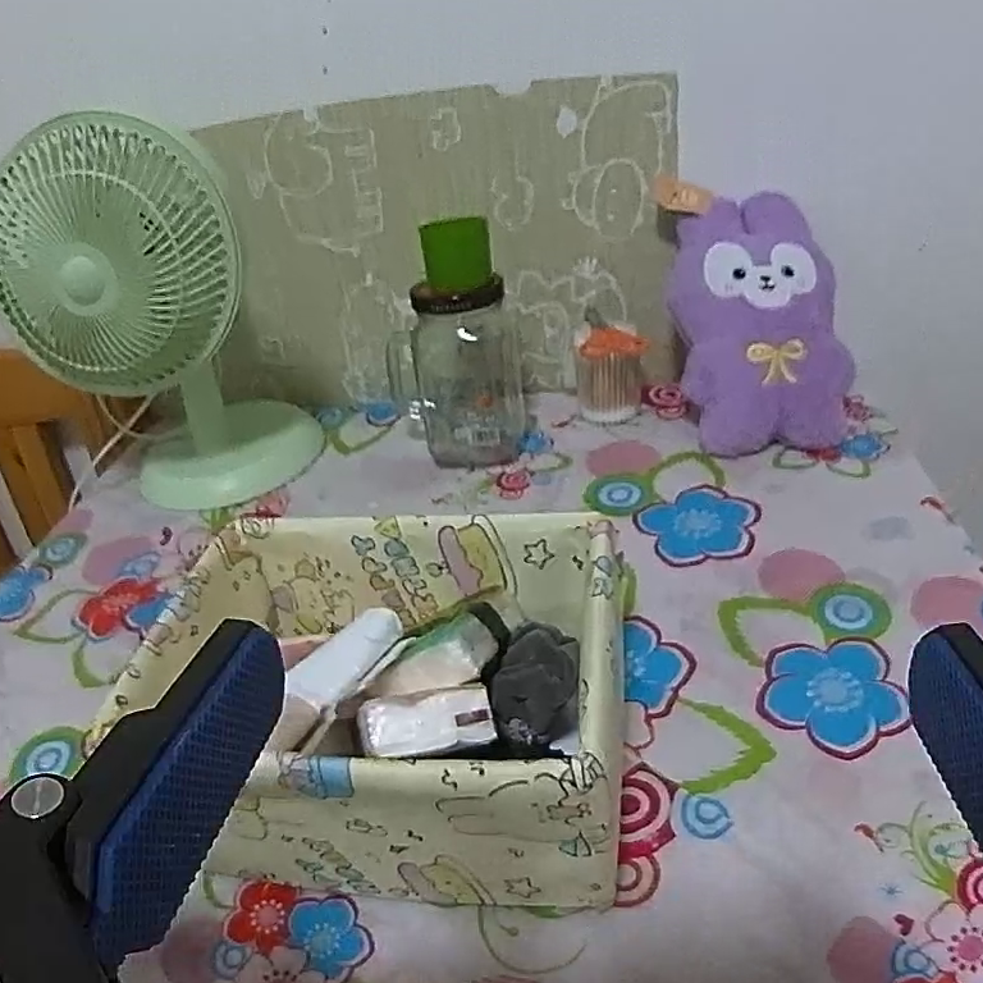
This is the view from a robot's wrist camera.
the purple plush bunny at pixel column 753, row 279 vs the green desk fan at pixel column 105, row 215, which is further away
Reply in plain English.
It's the purple plush bunny.
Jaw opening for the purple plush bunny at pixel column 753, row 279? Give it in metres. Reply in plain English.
Somewhere near 0.118 metres.
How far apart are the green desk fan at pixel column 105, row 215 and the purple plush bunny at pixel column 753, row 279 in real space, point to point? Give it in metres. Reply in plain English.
About 0.472 metres.
